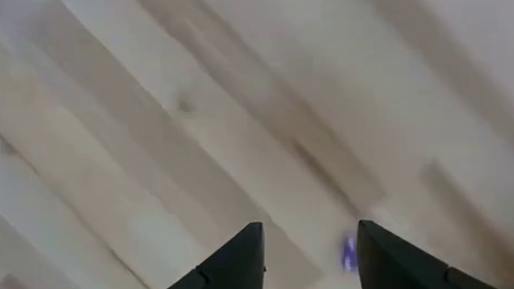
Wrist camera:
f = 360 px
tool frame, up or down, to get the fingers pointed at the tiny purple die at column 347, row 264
Down.
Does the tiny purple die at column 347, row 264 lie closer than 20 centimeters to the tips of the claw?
Yes.
